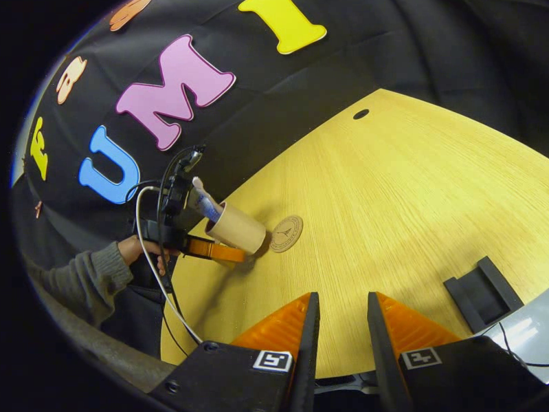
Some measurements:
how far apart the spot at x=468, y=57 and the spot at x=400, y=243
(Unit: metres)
From the spot at x=468, y=57 to the spot at x=400, y=243 it is 0.586 m.
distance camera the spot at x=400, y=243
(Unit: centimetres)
The distance between the lens and the spot at x=400, y=243 is 23.1 cm.
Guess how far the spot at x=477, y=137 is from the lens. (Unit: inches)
The distance between the lens and the spot at x=477, y=137 is 8.3 in.
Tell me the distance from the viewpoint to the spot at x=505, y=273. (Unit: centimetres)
Measured from the camera, the spot at x=505, y=273 is 10.5 cm away.
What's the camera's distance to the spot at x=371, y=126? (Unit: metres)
The camera is separated from the spot at x=371, y=126 by 0.472 m.
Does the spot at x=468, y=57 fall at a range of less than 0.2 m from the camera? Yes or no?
no
